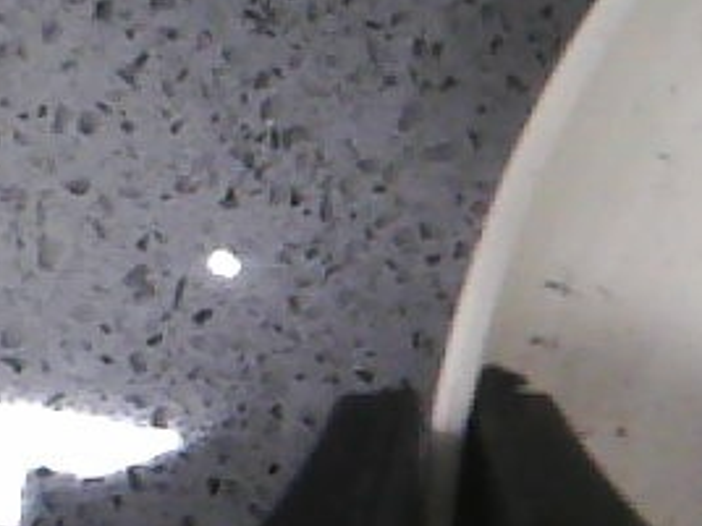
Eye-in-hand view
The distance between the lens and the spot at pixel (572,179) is 0.140 m.
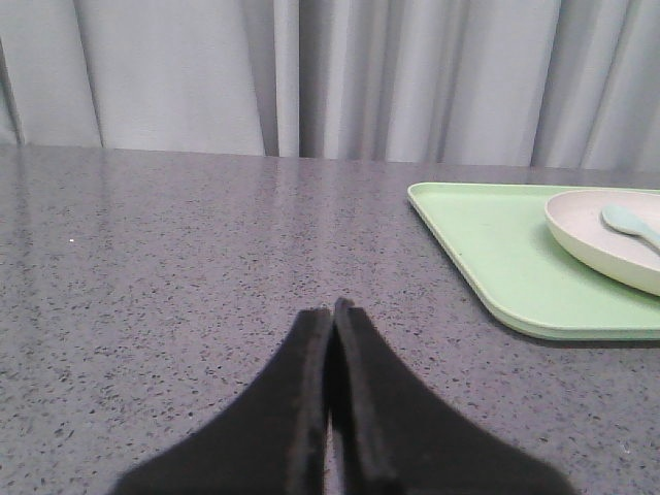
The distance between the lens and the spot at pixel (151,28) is 0.574 m.
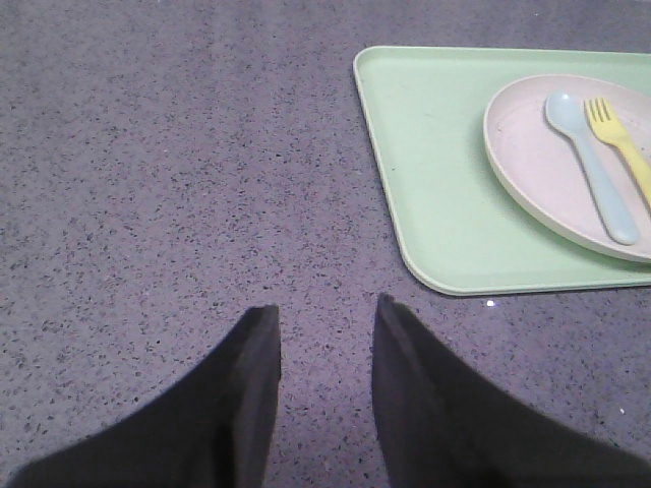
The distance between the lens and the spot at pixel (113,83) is 0.413 m.
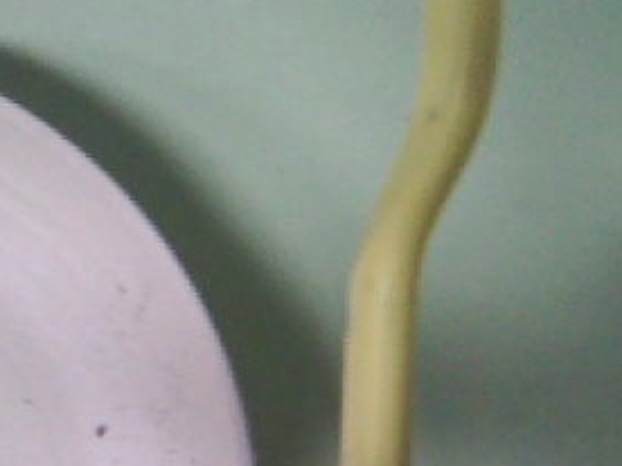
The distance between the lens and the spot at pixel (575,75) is 0.230 m.
